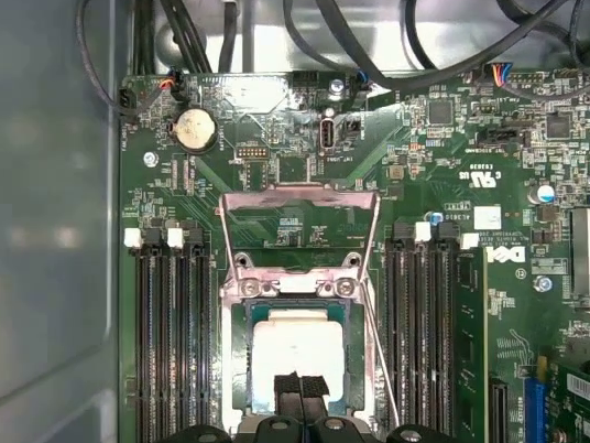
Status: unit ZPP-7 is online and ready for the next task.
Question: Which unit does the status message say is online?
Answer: The unit that is online is ZPP-7.

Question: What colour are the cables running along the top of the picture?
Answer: The cables along the top are mostly black.

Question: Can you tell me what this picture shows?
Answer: It shows a gripper reaching towards a processor in an open socket on a Dell circuit board, with memory slots on both sides.

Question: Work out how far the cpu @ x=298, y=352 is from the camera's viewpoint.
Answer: Somewhere near 20.8 centimeters.

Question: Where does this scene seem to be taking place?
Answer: It looks like the inside of an open metal computer case.

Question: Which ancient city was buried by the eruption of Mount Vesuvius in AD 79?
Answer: Pompeii

